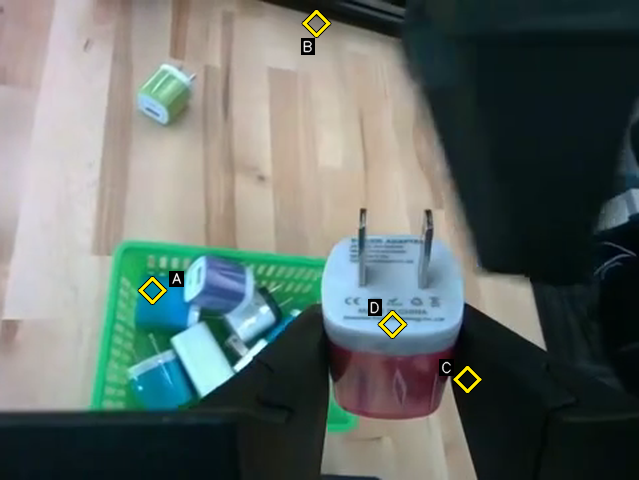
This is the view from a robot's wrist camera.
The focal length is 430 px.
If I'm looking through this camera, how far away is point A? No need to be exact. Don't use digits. Twenty-nine centimetres.
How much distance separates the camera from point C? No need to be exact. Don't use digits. Nine centimetres.
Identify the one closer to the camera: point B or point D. Point D.
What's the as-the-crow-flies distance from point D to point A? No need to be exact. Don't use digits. Twenty-four centimetres.
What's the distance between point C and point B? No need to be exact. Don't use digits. Forty-six centimetres.
